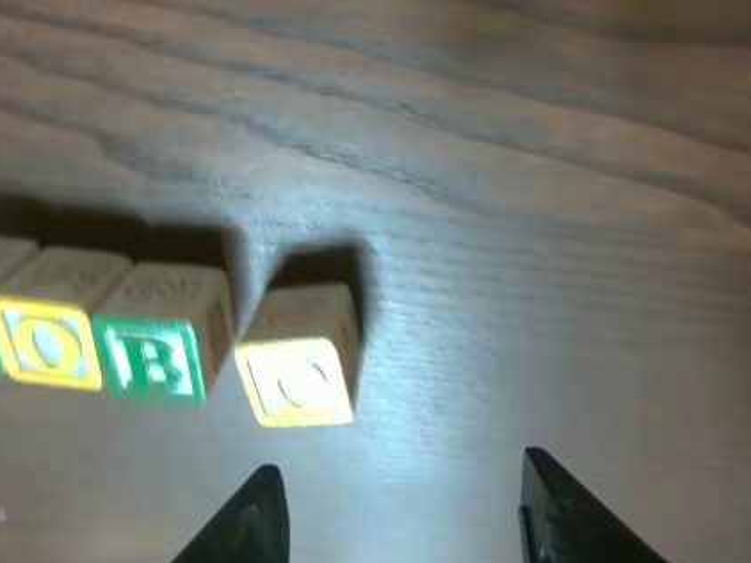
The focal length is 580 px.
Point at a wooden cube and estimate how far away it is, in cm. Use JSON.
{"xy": [38, 307], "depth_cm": 15.9}
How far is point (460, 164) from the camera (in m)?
0.159
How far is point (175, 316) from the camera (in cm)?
16.1
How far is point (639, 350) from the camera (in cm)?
18.7
